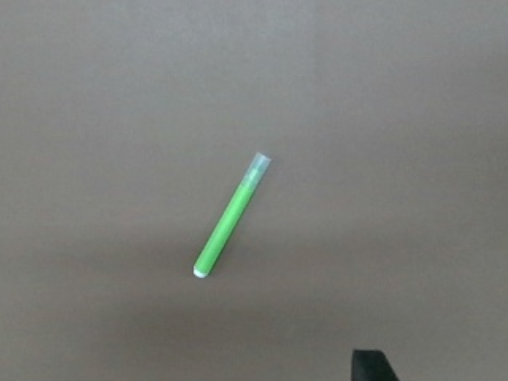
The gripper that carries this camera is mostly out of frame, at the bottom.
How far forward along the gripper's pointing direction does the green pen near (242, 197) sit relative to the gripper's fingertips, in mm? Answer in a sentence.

Along the tool axis, the green pen near (242, 197) sits beyond the tool tip by 412 mm.

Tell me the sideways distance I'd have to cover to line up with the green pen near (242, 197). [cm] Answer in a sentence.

In the left-right direction, the green pen near (242, 197) is displaced from the claw by 4.0 cm to the right.

